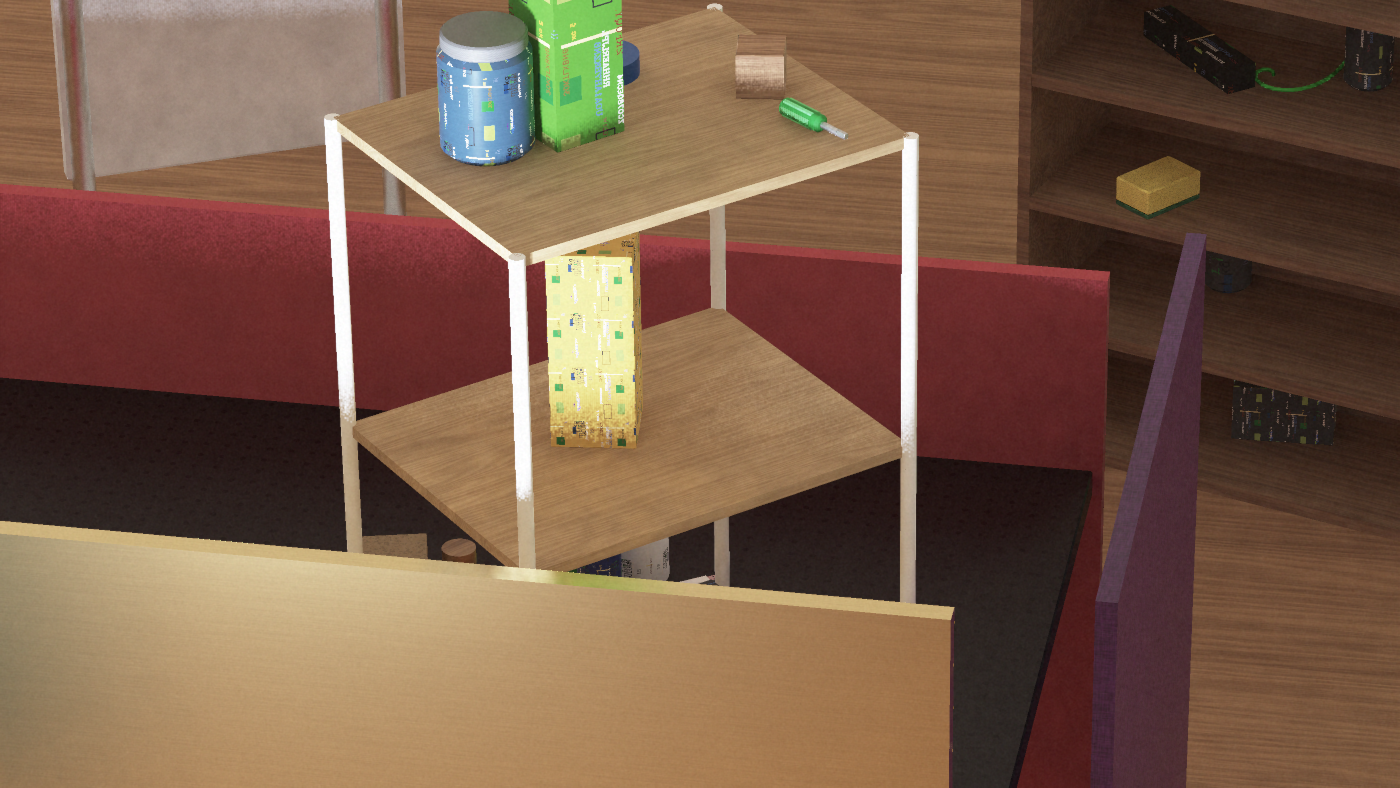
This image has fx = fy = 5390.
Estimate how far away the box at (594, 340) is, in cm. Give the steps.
Real span ≈ 8.4 cm
Edge pixels: (548, 341), (641, 339)
Apparent span = √((641 - 548)² + (341 - 339)²) = 93 px
Distance = focal length × real span / apparent span = 5390 × 8.4 / 93 = 486.8 cm
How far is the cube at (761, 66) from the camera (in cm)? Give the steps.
Real span ≈ 5.6 cm
Edge pixels: (761, 35), (761, 98)
Apparent span = 98 - 35 = 63 px
Distance = focal length × real span / apparent span = 5390 × 5.6 / 63 = 479.1 cm
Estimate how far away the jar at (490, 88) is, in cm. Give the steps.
Real span ≈ 8.2 cm
Edge pixels: (438, 90), (533, 87)
Apparent span = √((533 - 438)² + (90 - 87)²) = 95 px
Distance = focal length × real span / apparent span = 5390 × 8.2 / 95 = 465.2 cm
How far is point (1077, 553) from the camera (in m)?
5.530
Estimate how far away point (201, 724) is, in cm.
454.6
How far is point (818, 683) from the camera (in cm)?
440.6
